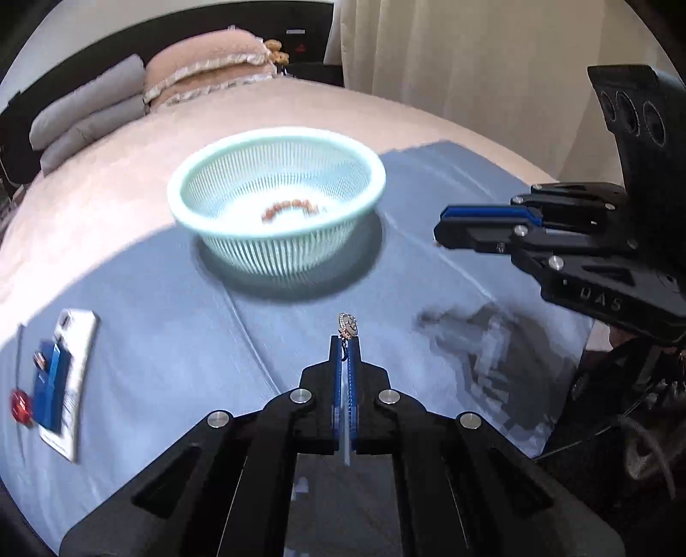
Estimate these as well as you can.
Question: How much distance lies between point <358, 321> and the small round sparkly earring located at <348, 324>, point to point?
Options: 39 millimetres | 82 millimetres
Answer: 82 millimetres

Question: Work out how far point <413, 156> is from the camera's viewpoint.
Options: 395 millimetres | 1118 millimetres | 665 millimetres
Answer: 395 millimetres

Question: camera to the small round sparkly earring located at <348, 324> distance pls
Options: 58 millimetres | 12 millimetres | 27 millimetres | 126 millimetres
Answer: 126 millimetres

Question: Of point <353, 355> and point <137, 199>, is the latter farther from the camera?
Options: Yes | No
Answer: Yes

